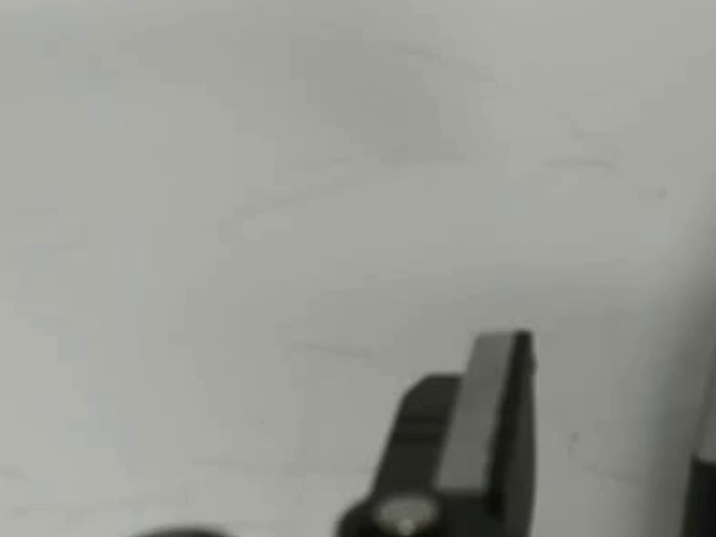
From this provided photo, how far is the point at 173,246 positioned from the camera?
7.58 inches

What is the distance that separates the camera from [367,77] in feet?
0.60

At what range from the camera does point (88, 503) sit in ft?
0.67

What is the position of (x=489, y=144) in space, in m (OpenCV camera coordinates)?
(0.018, -0.017, 0.184)

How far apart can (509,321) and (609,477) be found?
2.8cm

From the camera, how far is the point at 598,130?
0.18 m

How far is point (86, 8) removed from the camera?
18.5cm

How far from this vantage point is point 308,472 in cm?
19.9

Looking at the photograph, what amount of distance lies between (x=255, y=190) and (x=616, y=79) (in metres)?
0.05

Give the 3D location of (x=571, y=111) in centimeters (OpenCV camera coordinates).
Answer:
(2.9, -2.2, 18.1)

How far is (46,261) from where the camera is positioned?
0.639ft

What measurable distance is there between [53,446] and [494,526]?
0.335 feet

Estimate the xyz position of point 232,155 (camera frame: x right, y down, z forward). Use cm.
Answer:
(-1.6, -1.5, 18.8)

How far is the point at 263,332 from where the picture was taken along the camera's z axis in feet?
0.64

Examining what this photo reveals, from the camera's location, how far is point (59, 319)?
19.7 cm

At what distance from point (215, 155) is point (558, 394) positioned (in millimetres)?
58
